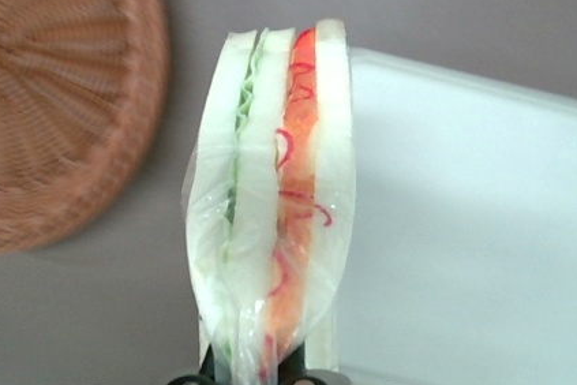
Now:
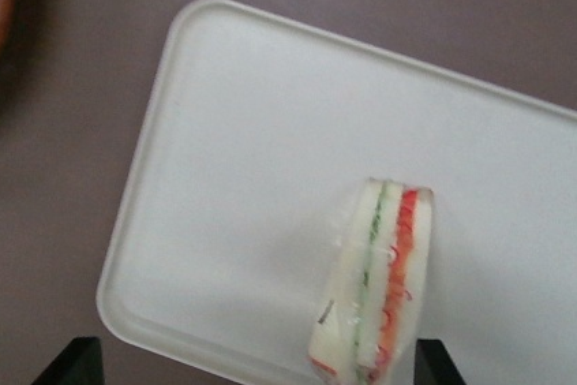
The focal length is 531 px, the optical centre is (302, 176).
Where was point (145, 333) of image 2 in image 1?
hidden
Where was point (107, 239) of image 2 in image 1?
hidden
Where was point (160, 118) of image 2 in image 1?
hidden
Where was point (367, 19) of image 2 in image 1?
[500, 60]
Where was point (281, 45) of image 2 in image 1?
[418, 91]
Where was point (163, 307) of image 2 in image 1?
hidden
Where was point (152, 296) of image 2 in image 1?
hidden
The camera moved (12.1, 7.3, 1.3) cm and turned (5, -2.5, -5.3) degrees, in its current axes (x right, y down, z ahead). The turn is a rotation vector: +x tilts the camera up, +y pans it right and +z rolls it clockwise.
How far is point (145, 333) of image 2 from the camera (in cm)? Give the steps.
Same point in image 1: hidden, so can't triangulate
Estimated depth: about 40.9 cm
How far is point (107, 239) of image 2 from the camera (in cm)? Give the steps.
Same point in image 1: hidden, so can't triangulate
Estimated depth: about 40.7 cm
